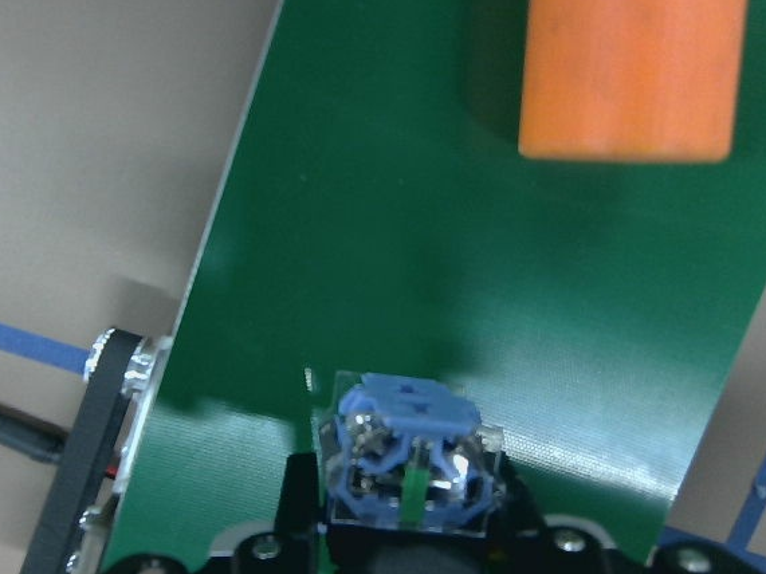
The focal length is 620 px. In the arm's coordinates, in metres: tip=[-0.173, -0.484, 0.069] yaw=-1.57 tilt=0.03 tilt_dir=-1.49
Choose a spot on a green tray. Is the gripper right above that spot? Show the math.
Green tray: pixel (387, 238)
Where the gripper would land: (391, 472)
Error right in the image ≈ -0.001 m
Error up in the image ≈ 0.064 m
Image right, in the arm's axes = (cos(yaw), sin(yaw)) = (cos(-1.57), sin(-1.57)) = (0.001, -1.000)
Image up, in the arm's axes = (-sin(yaw), cos(yaw)) = (1.000, 0.001)
Move = error right * image right + error up * image up = -0.001 * (0.001, -1.000) + 0.064 * (1.000, 0.001) = (0.064, 0.001) m
Target = tip + move = (-0.173, -0.484) + (0.064, 0.001) = (-0.109, -0.483) m
Length of the move = sqrt(0.064^2 + 0.001^2) = 0.064 m
Lined up (within 0.02 m)? 0.064 >= 0.02, so no
